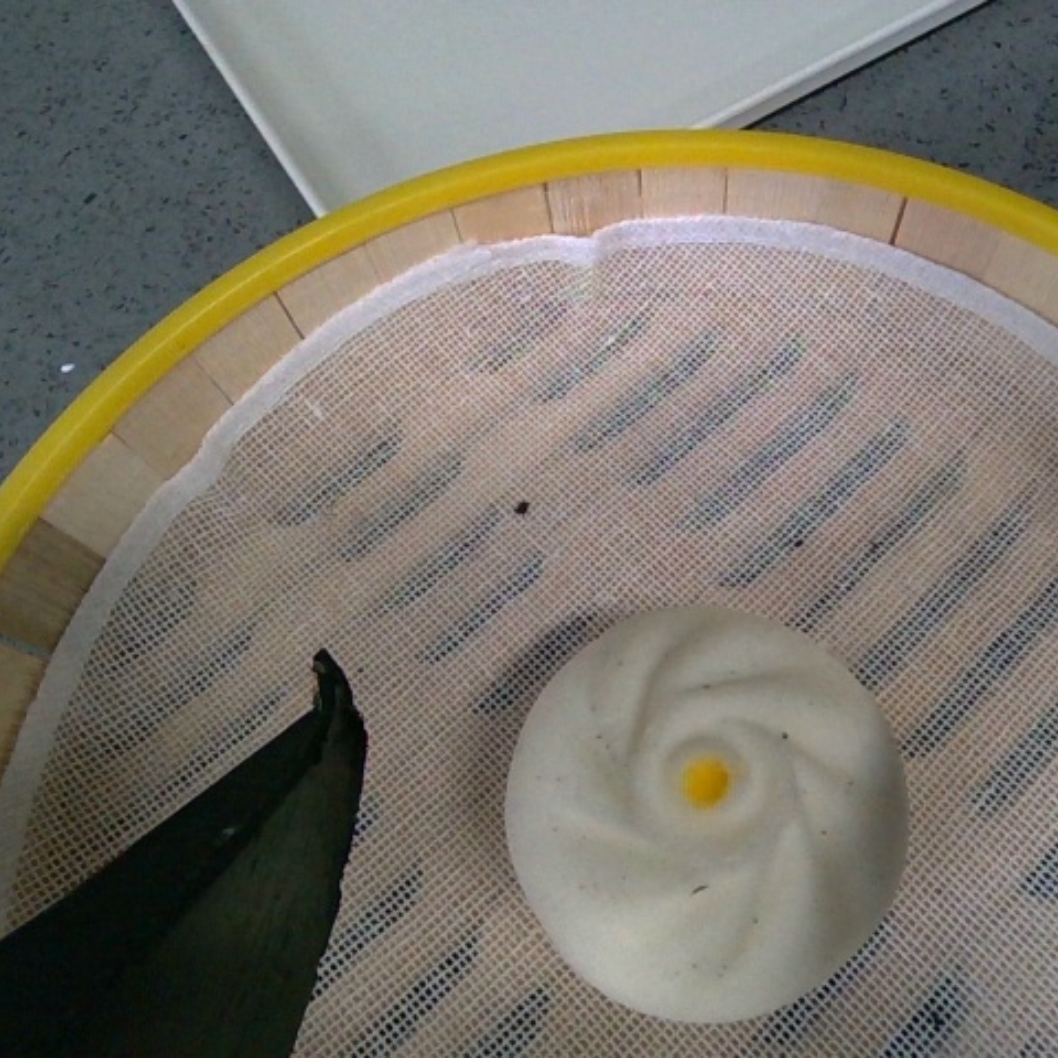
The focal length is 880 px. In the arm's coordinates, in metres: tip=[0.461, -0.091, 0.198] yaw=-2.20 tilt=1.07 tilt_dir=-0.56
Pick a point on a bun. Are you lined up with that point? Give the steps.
Bun: at (706, 807)
Going straight down, the gripper lands at: (718, 758)
Gap right in the picture: about -0.002 m
Gap up in the picture: about -0.006 m
Picture right, in the arm's axes = (cos(yaw), sin(yaw)) = (cos(-2.20), sin(-2.20)) = (-0.589, -0.808)
Picture up, in the arm's axes = (-sin(yaw), cos(yaw)) = (0.808, -0.589)
Move = gap right * picture right + gap up * picture up = -0.002 * (-0.589, -0.808) + (-0.006) * (0.808, -0.589) = (-0.004, 0.005) m
Target = tip + move = (0.461, -0.091) + (-0.004, 0.005) = (0.457, -0.086) m
Length of the move = sqrt((-0.004)^2 + 0.005^2) = 0.006 m
Lined up (within 0.02 m)? 0.006 < 0.02, so yes
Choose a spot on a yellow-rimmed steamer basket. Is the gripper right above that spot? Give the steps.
Yellow-rimmed steamer basket: at (860, 175)
Going straight down, the gripper lands at: (718, 758)
Gap right in the picture: about 0.029 m
Gap up in the picture: about 0.101 m
Picture right, in the arm's axes = (cos(yaw), sin(yaw)) = (cos(-2.20), sin(-2.20)) = (-0.589, -0.808)
Picture up, in the arm's axes = (-sin(yaw), cos(yaw)) = (0.808, -0.589)
Move = gap right * picture right + gap up * picture up = 0.029 * (-0.589, -0.808) + 0.101 * (0.808, -0.589) = (0.065, -0.083) m
Target = tip + move = (0.461, -0.091) + (0.065, -0.083) = (0.526, -0.174) m
Length of the move = sqrt(0.065^2 + (-0.083)^2) = 0.105 m
Lined up (within 0.02 m)? 0.105 >= 0.02, so no
